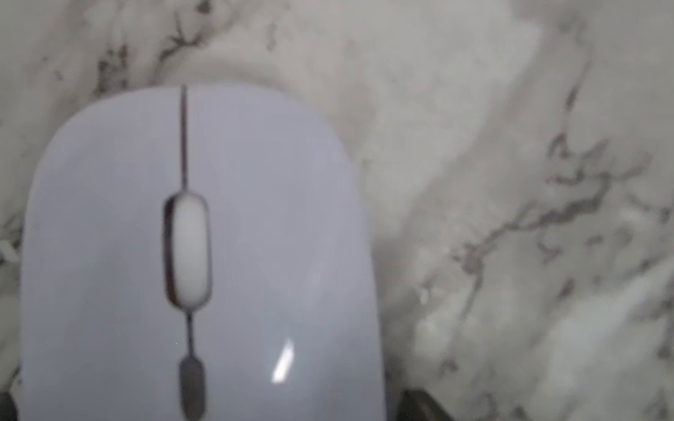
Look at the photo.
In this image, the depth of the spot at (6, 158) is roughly 0.089 meters.
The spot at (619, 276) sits 0.114 meters from the camera.
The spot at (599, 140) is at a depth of 0.109 meters.
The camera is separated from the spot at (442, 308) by 0.109 meters.
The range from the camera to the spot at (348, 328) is 0.104 meters.
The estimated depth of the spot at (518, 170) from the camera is 0.107 meters.
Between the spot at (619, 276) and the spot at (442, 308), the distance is 0.031 meters.
